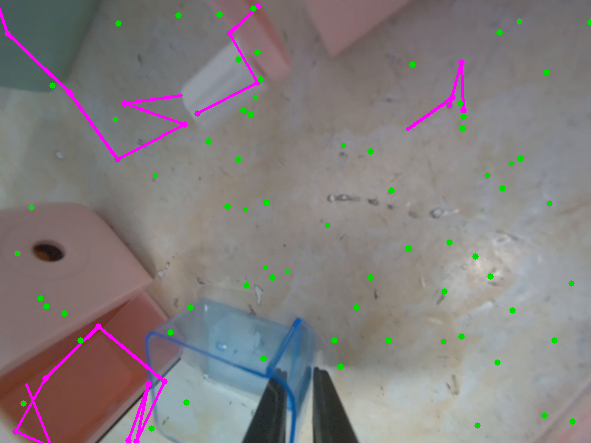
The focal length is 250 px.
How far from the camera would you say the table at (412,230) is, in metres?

0.077 m

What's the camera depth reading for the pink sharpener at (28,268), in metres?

0.079 m

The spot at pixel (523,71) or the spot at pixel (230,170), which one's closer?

the spot at pixel (523,71)

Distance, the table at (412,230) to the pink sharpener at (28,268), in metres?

0.121 m

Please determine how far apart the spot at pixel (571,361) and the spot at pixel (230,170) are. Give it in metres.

0.124 m

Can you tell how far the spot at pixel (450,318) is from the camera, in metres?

0.080 m

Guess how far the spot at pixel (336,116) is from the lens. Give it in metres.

0.075 m

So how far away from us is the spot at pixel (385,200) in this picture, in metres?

0.077 m

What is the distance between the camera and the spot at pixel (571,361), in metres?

0.073 m

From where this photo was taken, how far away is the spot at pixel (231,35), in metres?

0.078 m

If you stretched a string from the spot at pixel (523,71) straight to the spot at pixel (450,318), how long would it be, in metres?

0.067 m

